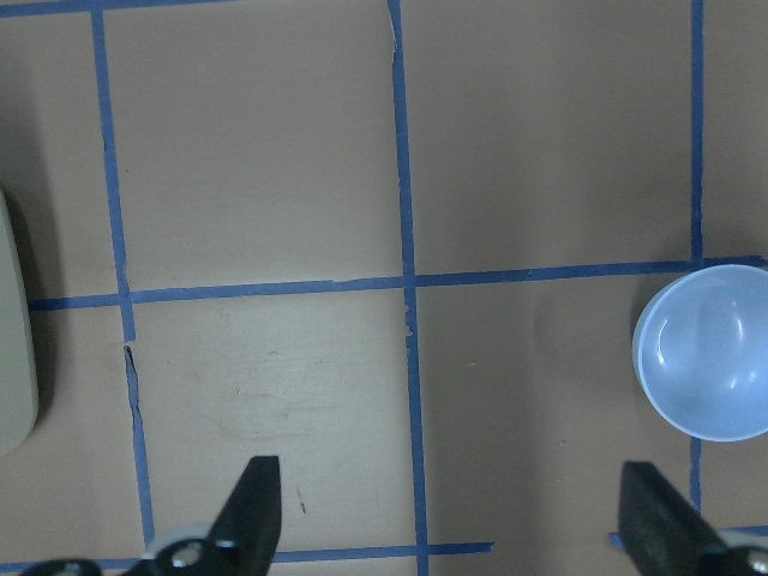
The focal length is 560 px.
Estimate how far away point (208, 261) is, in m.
0.47
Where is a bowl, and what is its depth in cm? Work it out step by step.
Location: (700, 342)
Opposite edges: (700, 271), (700, 437)
Apparent span = 437 − 271 = 166 px
Real span ≈ 12.8 cm
Depth = focal length × real span ÷ apparent span = 560 × 12.8 ÷ 166 = 43.2 cm
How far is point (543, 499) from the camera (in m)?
0.49
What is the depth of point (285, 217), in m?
0.47
